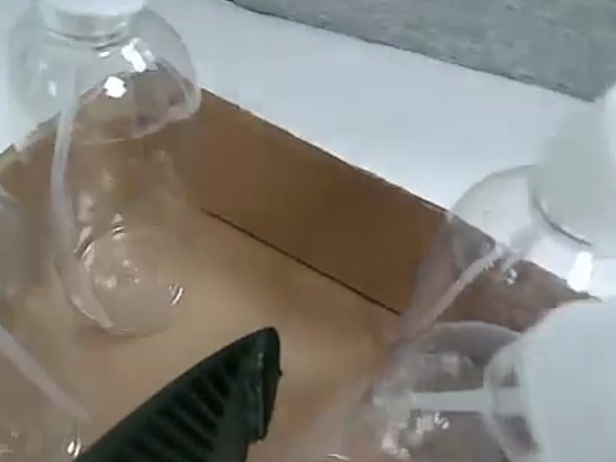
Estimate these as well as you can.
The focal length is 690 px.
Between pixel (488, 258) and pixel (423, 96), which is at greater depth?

pixel (423, 96)

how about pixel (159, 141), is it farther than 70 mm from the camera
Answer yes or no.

yes

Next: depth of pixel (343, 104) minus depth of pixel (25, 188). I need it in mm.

115

